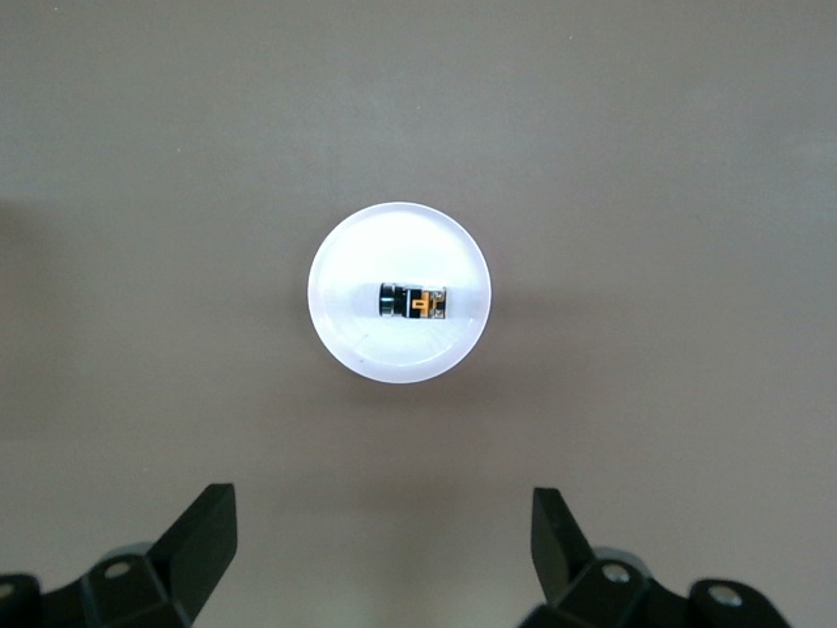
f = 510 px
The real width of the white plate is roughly 184 mm.
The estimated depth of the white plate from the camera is 514 mm.
